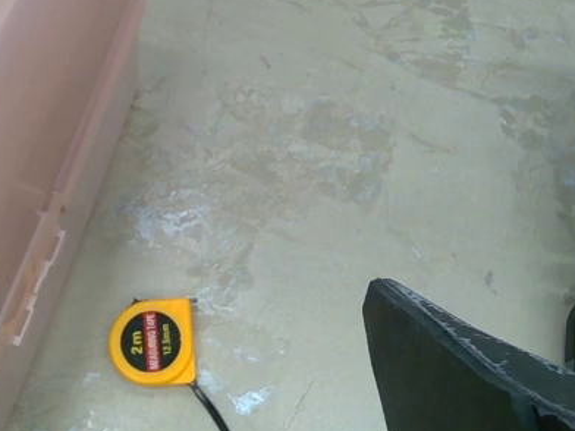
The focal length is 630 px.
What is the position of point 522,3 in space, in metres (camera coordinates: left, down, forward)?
(-0.202, -0.185, 0.569)

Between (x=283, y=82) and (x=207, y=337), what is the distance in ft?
0.70

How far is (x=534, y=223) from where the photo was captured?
0.49 meters

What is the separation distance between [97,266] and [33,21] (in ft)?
0.68

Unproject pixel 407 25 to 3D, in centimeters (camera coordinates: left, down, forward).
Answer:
(-10.0, -16.2, 54.8)

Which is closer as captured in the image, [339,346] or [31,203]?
[31,203]

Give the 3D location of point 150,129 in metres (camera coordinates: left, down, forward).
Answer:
(0.109, -0.068, 0.489)

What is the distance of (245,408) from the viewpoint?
42.6 centimetres

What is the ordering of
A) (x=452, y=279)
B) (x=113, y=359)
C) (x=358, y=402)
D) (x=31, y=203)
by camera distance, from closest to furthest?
1. (x=31, y=203)
2. (x=113, y=359)
3. (x=358, y=402)
4. (x=452, y=279)

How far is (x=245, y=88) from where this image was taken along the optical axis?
20.11 inches

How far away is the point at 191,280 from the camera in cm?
45.1

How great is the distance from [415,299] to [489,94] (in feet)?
1.44

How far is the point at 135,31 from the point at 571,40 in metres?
0.38

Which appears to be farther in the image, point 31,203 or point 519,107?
point 519,107

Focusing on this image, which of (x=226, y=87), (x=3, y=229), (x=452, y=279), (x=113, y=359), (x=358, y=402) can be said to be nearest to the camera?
(x=3, y=229)

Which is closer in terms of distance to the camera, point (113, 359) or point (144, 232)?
point (113, 359)

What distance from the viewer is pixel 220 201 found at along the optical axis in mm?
474

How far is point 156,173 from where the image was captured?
0.48 metres

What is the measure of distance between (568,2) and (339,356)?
0.38 m

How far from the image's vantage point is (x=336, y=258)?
0.47 meters

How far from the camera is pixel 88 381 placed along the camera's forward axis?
16.48 inches

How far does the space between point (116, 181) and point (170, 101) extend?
80 millimetres

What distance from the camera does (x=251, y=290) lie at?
454mm
